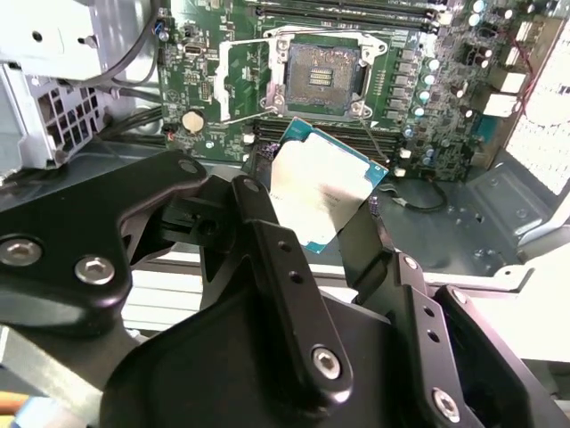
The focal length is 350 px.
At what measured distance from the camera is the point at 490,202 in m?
0.279

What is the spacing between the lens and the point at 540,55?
0.266 m

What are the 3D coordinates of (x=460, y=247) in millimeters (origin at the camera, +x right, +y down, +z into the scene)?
(139, 28, 278)

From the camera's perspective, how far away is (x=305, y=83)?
1.010 ft

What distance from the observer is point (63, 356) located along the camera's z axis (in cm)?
6.0

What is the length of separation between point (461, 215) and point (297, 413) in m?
0.289

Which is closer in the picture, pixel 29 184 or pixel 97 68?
pixel 97 68

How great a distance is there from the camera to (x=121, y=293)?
6.5 centimetres

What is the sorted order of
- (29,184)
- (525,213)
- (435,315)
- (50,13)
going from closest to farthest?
(435,315)
(50,13)
(525,213)
(29,184)

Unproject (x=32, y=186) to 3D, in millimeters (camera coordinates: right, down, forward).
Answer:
(-203, -20, 281)

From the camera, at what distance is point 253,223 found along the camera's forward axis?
0.094 m

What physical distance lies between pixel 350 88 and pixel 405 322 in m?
0.261

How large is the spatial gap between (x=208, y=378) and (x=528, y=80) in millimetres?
327

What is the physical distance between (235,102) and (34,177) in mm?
178

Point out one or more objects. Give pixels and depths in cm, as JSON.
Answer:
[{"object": "cpu cover", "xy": [239, 82], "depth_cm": 31.2}]

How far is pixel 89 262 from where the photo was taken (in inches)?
2.60

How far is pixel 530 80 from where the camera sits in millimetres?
275

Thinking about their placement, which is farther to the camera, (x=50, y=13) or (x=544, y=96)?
(x=544, y=96)
